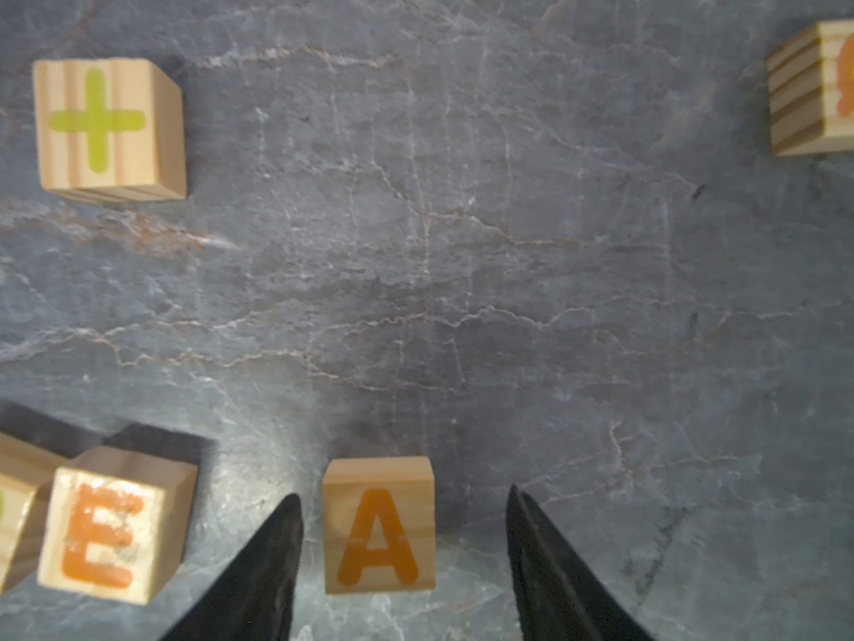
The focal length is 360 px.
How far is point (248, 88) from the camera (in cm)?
10.4
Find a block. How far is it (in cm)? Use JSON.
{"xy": [377, 492], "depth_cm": 8.9}
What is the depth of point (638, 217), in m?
0.110
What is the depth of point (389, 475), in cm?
9.3
